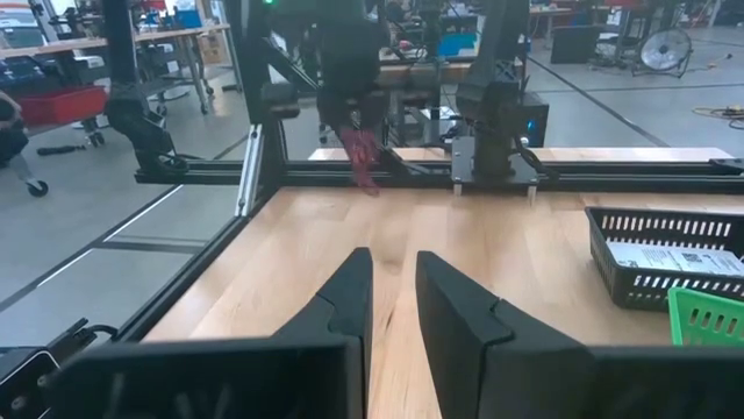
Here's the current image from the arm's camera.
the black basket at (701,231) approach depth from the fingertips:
25.0 centimetres
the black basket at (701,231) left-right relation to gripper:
Right
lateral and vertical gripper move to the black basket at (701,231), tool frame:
32.3 centimetres to the right / 9.9 centimetres down
